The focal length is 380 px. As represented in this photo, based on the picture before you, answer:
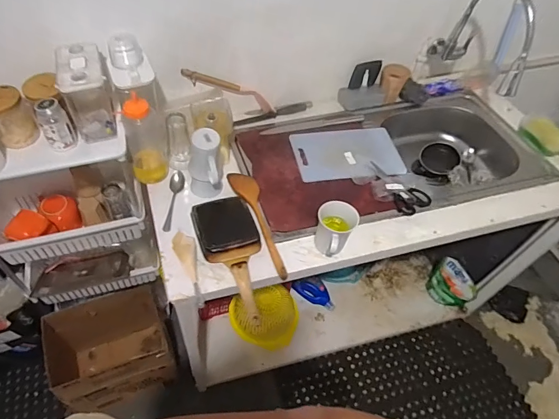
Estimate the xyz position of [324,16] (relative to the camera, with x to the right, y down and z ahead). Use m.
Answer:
(0.112, -0.517, 1.097)

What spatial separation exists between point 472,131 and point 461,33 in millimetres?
291

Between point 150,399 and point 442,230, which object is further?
point 150,399

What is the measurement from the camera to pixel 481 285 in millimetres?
1503

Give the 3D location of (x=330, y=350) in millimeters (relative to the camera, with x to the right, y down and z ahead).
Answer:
(195, 560, 1473)

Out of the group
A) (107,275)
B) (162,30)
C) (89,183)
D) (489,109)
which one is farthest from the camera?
(489,109)

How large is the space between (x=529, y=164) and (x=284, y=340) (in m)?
0.90

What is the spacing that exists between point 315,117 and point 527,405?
4.396 ft

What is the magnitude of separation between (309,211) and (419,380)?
3.192 ft

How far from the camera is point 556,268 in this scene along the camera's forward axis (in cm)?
192.7

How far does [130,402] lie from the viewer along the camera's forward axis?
49.28 inches

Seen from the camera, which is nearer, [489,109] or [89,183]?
[89,183]

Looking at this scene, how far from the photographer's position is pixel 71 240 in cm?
102.0

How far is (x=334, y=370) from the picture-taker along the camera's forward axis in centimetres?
147.4

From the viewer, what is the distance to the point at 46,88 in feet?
2.69

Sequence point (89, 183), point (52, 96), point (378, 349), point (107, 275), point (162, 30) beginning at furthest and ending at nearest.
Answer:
point (378, 349) > point (107, 275) > point (89, 183) > point (162, 30) > point (52, 96)

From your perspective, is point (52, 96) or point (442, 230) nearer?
point (52, 96)

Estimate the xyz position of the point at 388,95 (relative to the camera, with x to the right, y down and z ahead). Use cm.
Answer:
(33.4, -35.4, 129.5)

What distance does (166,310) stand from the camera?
1.35m

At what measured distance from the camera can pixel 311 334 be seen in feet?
4.93

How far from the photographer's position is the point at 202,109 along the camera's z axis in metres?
1.00

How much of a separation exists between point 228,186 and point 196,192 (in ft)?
0.30

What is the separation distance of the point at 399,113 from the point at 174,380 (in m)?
1.21
